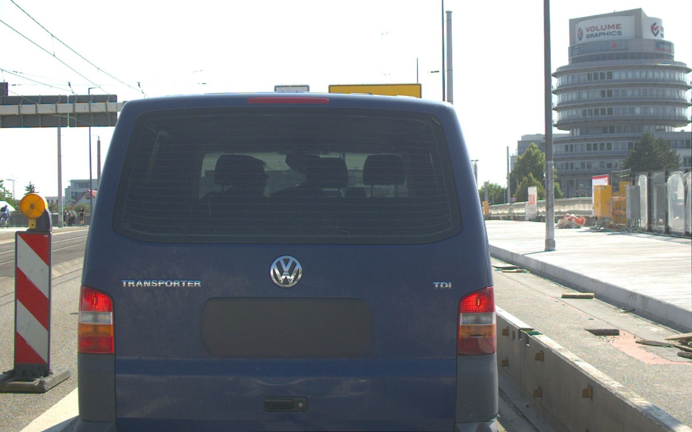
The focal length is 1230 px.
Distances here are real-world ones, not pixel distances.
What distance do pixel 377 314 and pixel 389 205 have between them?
45cm

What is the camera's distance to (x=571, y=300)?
1893 cm

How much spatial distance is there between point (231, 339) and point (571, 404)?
3097 mm

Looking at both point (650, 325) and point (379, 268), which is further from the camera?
point (650, 325)

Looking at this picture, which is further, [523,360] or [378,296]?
[523,360]

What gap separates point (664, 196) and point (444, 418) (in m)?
36.9

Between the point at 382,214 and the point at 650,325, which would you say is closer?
the point at 382,214

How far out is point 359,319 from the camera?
4996 millimetres

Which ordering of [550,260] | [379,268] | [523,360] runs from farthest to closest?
[550,260], [523,360], [379,268]

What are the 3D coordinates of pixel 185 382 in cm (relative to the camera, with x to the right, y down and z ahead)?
(-64, 69, 500)

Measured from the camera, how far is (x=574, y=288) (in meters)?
21.3

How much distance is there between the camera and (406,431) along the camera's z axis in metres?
5.03

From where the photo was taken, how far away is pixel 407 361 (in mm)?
5026

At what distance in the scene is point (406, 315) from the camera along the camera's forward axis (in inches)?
197

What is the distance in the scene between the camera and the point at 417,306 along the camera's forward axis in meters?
4.99

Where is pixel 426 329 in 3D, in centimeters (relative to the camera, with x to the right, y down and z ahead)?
(34, 48, 504)

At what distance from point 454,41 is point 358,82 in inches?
697

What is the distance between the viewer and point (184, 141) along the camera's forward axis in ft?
16.5

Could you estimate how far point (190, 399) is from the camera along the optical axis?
16.3 ft

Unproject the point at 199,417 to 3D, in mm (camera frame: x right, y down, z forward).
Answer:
(-578, 823, 4959)

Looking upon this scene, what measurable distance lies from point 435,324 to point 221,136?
1.16 meters

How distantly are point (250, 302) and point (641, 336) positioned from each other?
32.5 ft

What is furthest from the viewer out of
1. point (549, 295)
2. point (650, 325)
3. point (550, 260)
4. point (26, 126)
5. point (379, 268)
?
point (26, 126)
